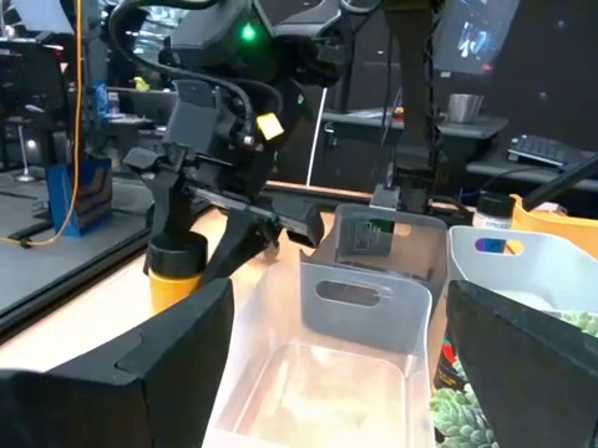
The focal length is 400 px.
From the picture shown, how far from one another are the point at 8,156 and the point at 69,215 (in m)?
1.642

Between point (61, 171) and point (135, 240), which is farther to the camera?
point (61, 171)

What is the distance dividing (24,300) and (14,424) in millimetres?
439

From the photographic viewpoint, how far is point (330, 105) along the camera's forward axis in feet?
4.013

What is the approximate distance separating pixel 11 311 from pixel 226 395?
0.229 metres

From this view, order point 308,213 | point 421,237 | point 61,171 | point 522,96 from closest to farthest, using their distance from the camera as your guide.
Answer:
1. point 308,213
2. point 421,237
3. point 522,96
4. point 61,171

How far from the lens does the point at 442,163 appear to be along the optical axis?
0.706 meters

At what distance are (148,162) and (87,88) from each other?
249.4 centimetres

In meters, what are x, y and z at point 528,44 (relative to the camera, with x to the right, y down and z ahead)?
(1.047, -0.820, 1.842)

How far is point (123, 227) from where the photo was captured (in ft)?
9.561

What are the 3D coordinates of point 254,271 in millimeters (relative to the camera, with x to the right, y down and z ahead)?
(-58, 62, 523)

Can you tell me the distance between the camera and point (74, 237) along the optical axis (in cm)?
269.8

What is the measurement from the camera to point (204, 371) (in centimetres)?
8.1

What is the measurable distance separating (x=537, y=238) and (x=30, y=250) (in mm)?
2759

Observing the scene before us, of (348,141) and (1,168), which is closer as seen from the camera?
(348,141)

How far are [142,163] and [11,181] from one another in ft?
13.544

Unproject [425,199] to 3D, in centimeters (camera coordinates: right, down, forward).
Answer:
(22.6, -4.3, 72.6)

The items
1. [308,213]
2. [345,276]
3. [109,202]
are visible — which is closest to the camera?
[308,213]

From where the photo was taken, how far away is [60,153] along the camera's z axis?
258.6cm

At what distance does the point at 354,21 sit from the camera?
41.6 cm

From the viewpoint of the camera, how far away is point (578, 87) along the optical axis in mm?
1863

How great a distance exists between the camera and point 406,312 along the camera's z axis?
35.1 centimetres

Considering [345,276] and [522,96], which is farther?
[522,96]
